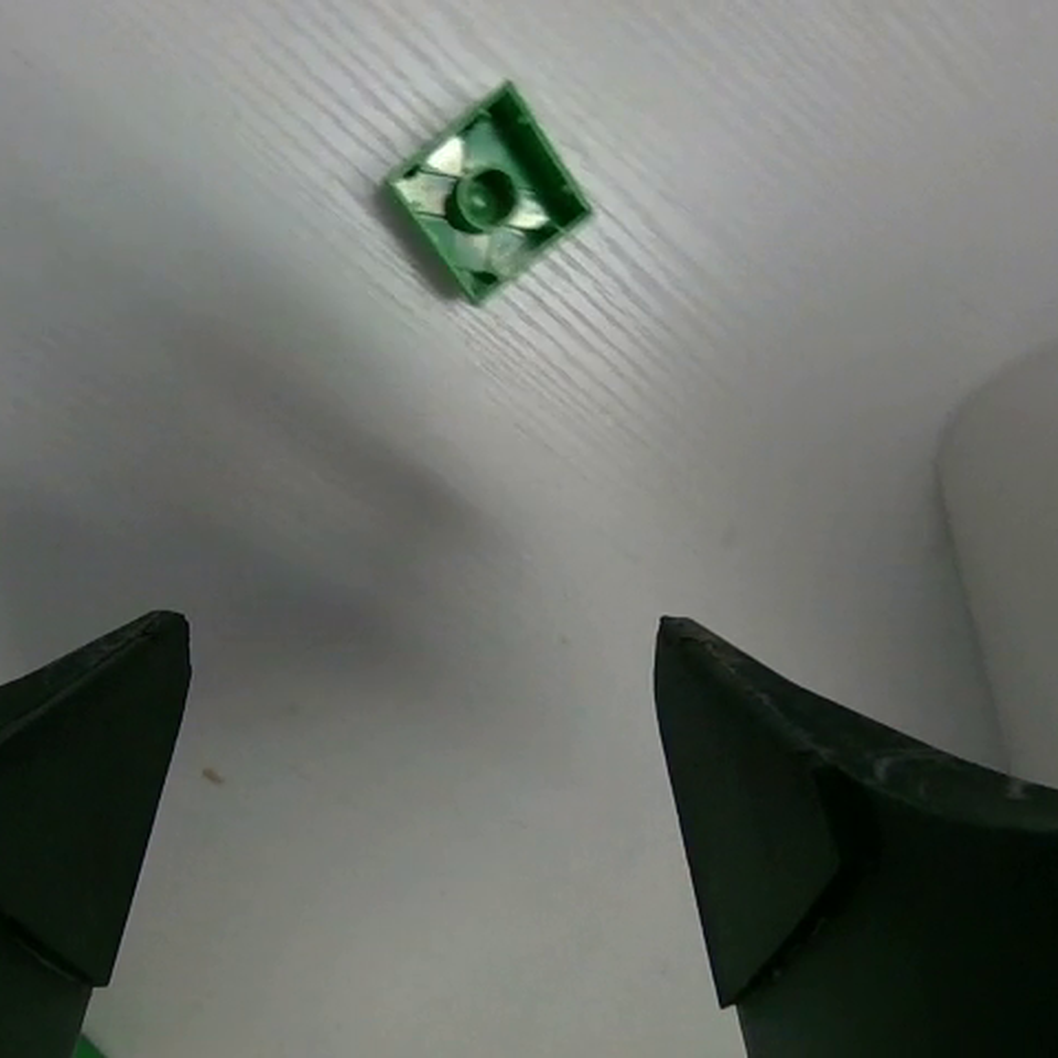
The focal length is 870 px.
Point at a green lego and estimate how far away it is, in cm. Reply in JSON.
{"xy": [492, 197], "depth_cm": 18.3}
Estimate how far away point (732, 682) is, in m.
0.110
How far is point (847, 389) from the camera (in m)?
0.226
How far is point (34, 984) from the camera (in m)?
0.096
